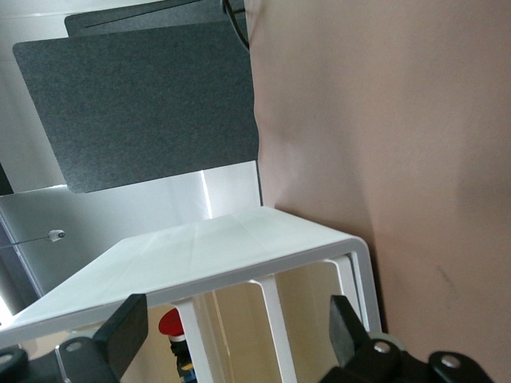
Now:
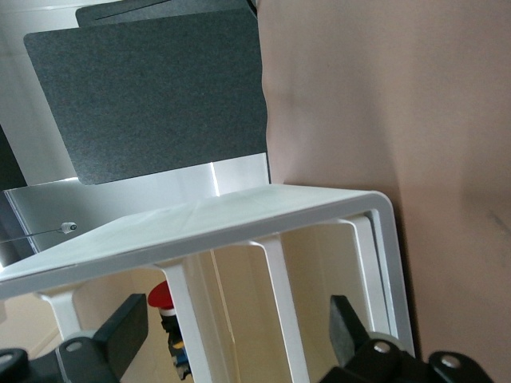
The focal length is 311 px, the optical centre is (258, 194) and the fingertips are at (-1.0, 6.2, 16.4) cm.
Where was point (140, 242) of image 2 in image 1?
[153, 282]
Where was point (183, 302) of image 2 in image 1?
[193, 332]
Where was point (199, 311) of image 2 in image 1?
[205, 338]
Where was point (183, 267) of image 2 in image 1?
[193, 303]
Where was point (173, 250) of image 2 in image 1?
[185, 290]
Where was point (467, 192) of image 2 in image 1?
[422, 246]
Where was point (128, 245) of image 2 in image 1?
[143, 286]
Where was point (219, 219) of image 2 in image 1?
[221, 257]
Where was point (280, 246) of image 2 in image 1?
[275, 283]
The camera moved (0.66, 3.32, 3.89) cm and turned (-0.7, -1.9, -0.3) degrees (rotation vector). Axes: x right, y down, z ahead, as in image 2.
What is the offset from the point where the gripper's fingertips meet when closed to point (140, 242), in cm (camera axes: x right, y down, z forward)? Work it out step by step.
Match in image 1: (153, 282)
Lens distortion: small
Without the rotation = (153, 282) rotated by (0.7, 1.9, 0.3) degrees = (164, 276)
Shift in y = 276 - 242 = 34 px
Pixels from centre = 276 - 194 = 82 px
Depth = (focal length * move down - pixels from centre * move ahead) / shift = (311 * 3.32 - 82 * 3.89) / 34 = (1032.52 - 318.98) / 34 = 713.54 / 34 = 21.0 cm
Right of the camera = (x - centre x) * depth / focal length = (140 - 258) * 21.0 / 311 = -8.0 cm
Down from the camera = (y - centre y) * depth / focal length = (242 - 194) * 21.0 / 311 = 3.2 cm
Offset = (right, down, depth) - fingertips = (-8.0, 3.2, 21.0) - (-1.0, 6.2, 16.4) = (-7.0, -3.0, 4.6) cm
Would closing now pinch that exact spot? no
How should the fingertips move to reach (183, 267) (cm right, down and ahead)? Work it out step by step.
Match in image 1: (193, 303)
Lens distortion: small
Without the rotation = (193, 303) rotated by (0.7, 1.9, 0.3) degrees = (203, 298)
Shift in y = 298 - 267 = 31 px
Pixels from centre = 298 - 194 = 104 px
Depth = (focal length * move down - pixels from centre * move ahead) / shift = (311 * 3.32 - 104 * 3.89) / 31 = (1032.52 - 404.56) / 31 = 627.96 / 31 = 20.3 cm
Right of the camera = (x - centre x) * depth / focal length = (183 - 258) * 20.3 / 311 = -4.9 cm
Down from the camera = (y - centre y) * depth / focal length = (267 - 194) * 20.3 / 311 = 4.8 cm
Offset = (right, down, depth) - fingertips = (-4.9, 4.8, 20.3) - (-1.0, 6.2, 16.4) = (-3.9, -1.4, 3.9) cm
Would closing now pinch that exact spot? no
